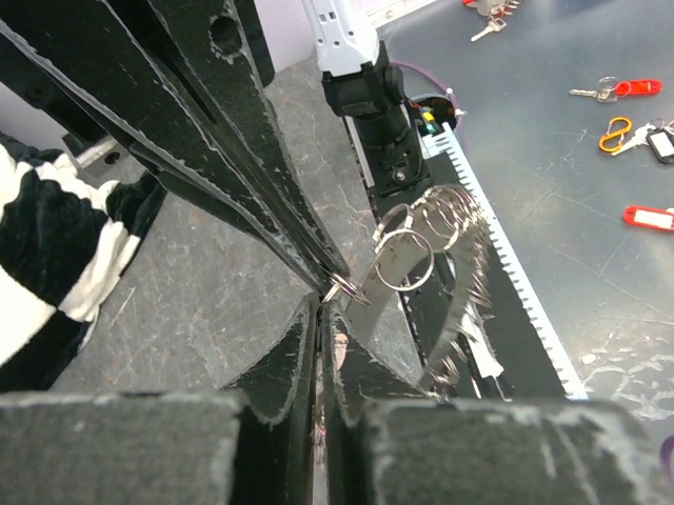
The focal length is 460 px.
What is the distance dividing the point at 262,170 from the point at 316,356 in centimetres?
5.3

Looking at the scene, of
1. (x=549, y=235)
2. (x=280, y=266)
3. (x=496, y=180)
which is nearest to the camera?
(x=549, y=235)

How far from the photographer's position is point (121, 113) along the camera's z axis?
0.105m

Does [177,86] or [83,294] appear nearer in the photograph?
[177,86]

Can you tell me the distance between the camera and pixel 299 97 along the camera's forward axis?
75.5cm

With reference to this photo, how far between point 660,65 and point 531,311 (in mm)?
351

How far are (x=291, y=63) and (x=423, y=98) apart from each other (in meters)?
0.302

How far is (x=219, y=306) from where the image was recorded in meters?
0.594

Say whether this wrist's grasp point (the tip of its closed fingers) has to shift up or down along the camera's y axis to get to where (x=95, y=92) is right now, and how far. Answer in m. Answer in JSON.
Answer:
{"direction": "up", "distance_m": 0.055}

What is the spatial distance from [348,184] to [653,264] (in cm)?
35.7

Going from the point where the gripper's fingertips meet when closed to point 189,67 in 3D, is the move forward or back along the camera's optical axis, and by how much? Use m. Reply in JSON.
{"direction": "back", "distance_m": 0.041}

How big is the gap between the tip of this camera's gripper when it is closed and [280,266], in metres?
0.449

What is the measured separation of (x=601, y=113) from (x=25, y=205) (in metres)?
0.737

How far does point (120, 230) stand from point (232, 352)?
10.90 inches

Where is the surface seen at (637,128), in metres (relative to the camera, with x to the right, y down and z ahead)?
(0.336, -0.138, 0.515)

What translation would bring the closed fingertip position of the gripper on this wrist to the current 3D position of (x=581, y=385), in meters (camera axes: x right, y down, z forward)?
(0.225, 0.100, 0.261)

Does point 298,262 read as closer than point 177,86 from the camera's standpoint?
No

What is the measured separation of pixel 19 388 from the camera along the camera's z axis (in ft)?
1.926

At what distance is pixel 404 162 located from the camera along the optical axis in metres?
0.591

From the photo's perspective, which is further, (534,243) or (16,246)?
(16,246)

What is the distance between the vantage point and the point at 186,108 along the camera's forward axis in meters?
0.112

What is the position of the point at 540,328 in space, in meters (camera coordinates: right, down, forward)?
(0.198, 0.074, 0.446)

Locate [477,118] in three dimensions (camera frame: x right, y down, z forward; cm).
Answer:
(18.4, -17.6, 60.3)

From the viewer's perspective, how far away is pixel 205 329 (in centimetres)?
58.3

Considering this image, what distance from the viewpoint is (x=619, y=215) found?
0.476 metres

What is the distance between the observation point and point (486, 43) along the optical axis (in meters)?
0.664

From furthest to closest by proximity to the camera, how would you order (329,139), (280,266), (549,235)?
(329,139)
(280,266)
(549,235)
